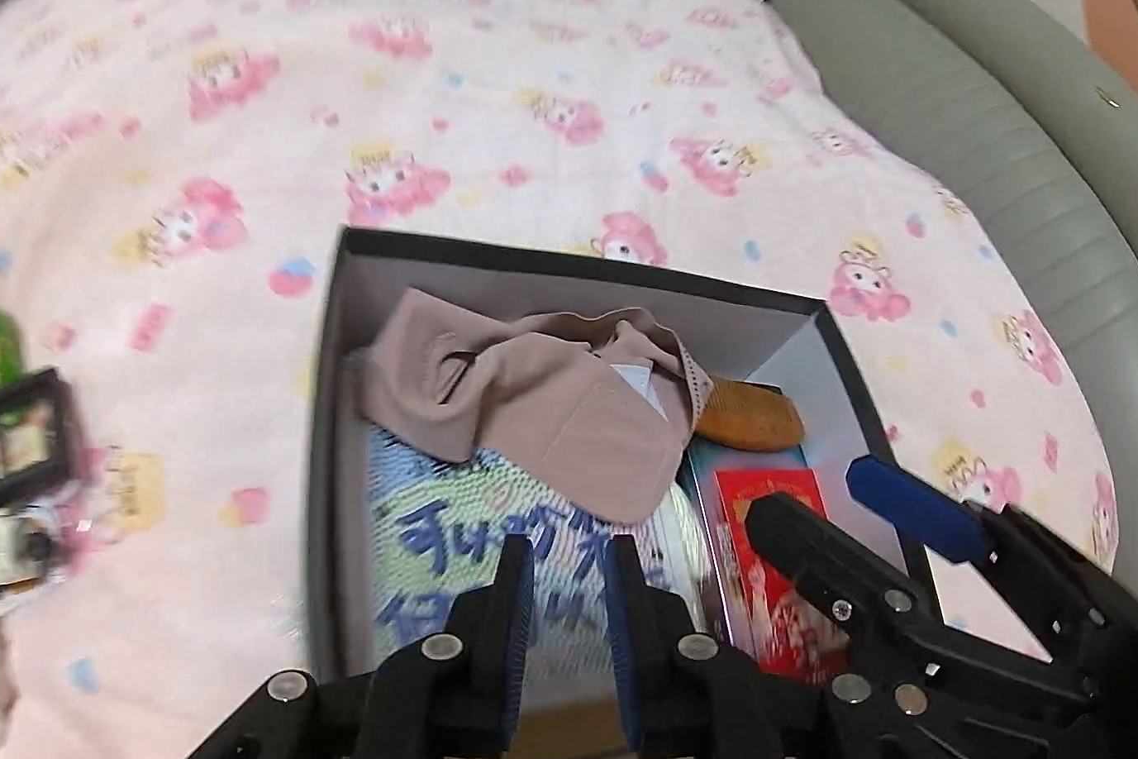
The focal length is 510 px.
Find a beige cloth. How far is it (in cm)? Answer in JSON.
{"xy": [457, 380], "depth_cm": 23.6}
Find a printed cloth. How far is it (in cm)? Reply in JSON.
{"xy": [475, 123], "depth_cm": 39.6}
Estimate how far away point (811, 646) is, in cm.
25.1
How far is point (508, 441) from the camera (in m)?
0.25
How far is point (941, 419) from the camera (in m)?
0.34
